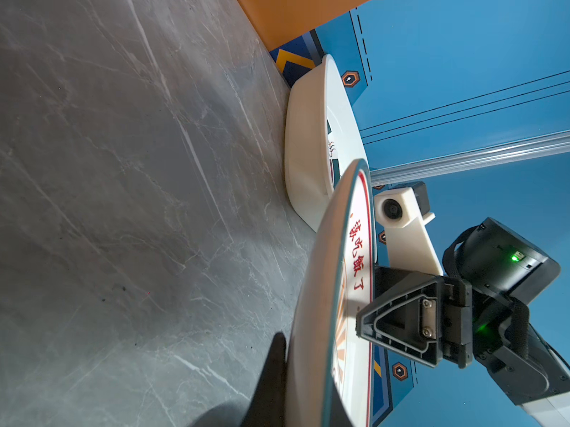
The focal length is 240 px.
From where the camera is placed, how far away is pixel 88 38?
0.17m

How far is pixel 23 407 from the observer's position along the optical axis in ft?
0.42

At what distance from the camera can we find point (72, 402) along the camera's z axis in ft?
0.47

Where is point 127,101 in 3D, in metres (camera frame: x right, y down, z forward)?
(-0.122, -0.082, 0.192)

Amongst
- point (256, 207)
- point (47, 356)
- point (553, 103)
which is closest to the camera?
point (47, 356)

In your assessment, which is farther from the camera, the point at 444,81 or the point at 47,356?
the point at 444,81

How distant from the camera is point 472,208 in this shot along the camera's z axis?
74.6 centimetres

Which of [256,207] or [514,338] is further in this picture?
[256,207]

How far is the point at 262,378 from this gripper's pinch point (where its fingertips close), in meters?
0.03

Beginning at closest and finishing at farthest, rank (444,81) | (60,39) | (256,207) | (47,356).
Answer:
(47,356), (60,39), (256,207), (444,81)

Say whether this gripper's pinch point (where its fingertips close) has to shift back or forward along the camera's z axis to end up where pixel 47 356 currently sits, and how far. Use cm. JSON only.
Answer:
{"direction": "forward", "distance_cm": 4.2}

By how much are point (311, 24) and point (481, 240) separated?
1.369 feet

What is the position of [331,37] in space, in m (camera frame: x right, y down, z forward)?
(0.088, -0.308, 0.439)

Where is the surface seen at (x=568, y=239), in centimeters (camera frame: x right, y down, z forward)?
(78.4, 6.7, 62.7)

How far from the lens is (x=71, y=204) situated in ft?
0.50

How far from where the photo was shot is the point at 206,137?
0.862ft

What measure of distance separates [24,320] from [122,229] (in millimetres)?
65

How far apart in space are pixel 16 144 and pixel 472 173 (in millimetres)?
1005

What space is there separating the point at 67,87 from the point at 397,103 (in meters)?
0.63

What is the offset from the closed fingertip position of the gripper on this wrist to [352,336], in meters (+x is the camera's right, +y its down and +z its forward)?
(0.055, 0.049, 0.109)

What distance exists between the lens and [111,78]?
0.18 m

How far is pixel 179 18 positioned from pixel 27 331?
0.894 ft

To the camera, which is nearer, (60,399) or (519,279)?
(60,399)

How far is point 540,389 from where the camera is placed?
0.700ft

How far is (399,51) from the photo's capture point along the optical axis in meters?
0.46

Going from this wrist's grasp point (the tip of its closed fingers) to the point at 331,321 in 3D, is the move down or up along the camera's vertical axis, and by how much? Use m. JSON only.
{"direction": "up", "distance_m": 0.022}

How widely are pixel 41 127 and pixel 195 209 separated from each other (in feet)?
0.38
